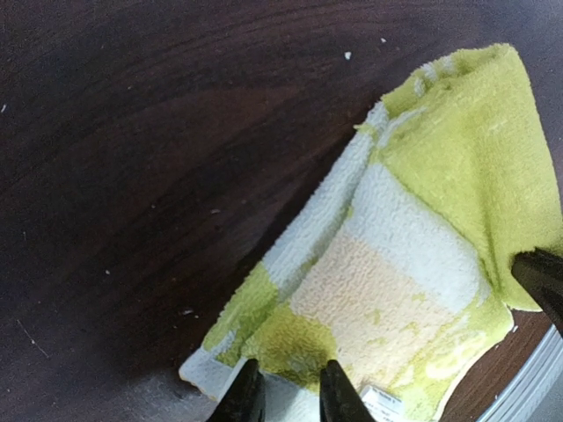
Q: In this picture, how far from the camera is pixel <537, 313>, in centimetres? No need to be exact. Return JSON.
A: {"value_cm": 18}
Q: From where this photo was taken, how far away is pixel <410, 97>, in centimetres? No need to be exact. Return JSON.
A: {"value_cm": 11}
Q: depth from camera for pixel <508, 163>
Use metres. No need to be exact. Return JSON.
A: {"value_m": 0.08}
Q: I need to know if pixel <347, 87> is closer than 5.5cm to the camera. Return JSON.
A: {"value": false}
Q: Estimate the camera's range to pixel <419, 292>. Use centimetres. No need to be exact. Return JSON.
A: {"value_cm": 10}
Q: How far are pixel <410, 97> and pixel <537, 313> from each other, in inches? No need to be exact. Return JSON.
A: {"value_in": 9}
